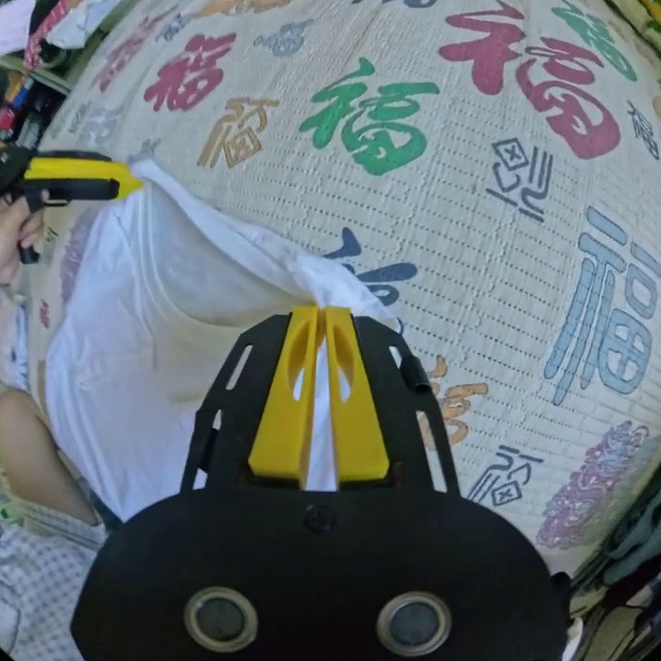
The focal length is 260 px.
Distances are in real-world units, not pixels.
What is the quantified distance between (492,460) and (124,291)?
431 millimetres

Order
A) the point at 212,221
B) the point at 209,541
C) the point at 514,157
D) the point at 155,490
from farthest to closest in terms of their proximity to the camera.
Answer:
the point at 155,490 → the point at 212,221 → the point at 514,157 → the point at 209,541

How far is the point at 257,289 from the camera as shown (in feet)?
0.73

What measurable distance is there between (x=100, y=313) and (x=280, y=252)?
28.0cm

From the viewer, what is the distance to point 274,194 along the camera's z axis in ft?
0.69

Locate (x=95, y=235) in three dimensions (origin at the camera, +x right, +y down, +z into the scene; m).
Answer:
(-0.329, -0.128, 0.268)

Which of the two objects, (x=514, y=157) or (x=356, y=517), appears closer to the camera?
(x=356, y=517)

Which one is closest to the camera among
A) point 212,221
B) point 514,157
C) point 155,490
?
point 514,157

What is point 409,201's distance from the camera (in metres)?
0.19

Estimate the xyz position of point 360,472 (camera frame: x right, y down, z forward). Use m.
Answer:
(0.008, 0.035, 0.061)

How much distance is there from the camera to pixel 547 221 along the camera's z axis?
0.17 m

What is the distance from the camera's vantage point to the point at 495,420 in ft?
0.64

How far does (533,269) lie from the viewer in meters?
0.17

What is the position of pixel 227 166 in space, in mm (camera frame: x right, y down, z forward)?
(-100, -158, 217)

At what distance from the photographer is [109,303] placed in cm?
27.1

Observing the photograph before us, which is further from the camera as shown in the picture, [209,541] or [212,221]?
[212,221]

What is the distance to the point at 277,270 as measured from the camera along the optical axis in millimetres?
214

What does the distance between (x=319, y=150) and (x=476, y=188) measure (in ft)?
0.45

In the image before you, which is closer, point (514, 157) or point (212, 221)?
point (514, 157)

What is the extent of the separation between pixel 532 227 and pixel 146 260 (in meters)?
0.38

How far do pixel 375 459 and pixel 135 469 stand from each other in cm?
41.3

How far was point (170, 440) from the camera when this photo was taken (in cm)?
27.0

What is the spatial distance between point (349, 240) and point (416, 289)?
2.57 inches
